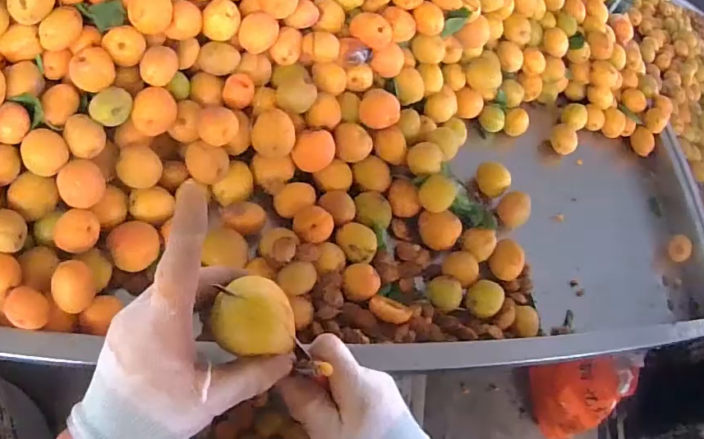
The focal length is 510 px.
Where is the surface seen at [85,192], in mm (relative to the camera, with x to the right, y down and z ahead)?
(-235, -26, 405)

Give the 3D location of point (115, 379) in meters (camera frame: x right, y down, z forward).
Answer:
(-0.123, 0.087, 0.240)

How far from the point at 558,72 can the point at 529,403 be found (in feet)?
2.069

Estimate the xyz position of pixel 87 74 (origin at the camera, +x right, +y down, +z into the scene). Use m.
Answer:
(-0.228, -0.133, 0.391)

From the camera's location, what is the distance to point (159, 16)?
1.395 feet

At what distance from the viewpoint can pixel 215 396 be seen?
0.865ft

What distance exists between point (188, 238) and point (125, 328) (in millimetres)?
61

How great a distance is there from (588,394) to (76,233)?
2.852 ft

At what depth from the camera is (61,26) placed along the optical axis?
1.270 feet

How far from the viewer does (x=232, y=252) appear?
0.480 m

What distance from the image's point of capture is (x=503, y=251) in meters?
0.574

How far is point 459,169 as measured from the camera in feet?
2.255

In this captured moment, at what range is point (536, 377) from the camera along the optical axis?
0.957 metres

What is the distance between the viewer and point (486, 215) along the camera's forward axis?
0.584 metres

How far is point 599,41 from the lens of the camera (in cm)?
74.2

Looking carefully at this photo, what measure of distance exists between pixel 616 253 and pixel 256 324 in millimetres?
582
